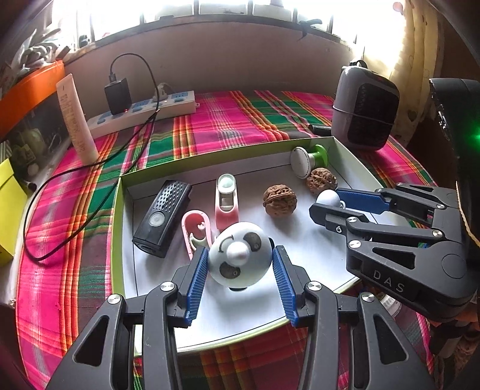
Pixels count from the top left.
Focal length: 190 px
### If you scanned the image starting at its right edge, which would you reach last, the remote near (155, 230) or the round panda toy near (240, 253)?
The remote

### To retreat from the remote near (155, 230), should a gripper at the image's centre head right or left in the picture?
Right

